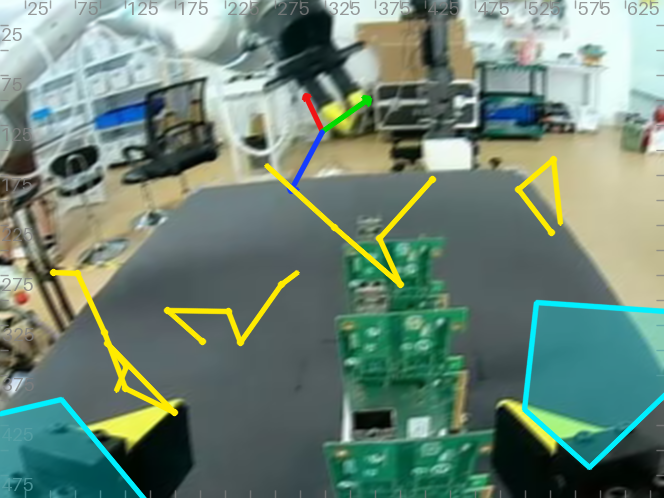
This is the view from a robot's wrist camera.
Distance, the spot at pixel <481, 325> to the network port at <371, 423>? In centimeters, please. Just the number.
29.6

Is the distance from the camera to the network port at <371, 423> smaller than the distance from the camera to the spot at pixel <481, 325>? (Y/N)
Y

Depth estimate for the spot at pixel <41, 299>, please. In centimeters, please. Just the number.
211.1

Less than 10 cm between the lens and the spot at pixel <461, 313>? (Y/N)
N

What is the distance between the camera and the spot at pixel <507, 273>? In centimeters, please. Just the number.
47.6

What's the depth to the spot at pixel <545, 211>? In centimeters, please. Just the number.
60.7

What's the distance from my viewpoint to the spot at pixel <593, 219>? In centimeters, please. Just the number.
210.2

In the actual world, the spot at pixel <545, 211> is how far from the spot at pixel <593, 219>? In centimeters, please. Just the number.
189.7

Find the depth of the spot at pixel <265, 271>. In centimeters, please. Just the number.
55.6

